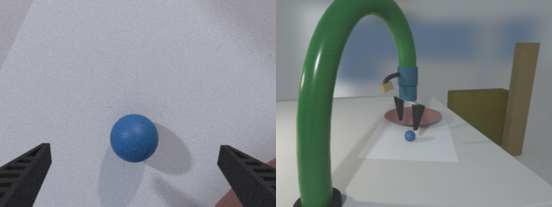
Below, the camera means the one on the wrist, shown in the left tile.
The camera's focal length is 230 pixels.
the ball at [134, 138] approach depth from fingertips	0.025m
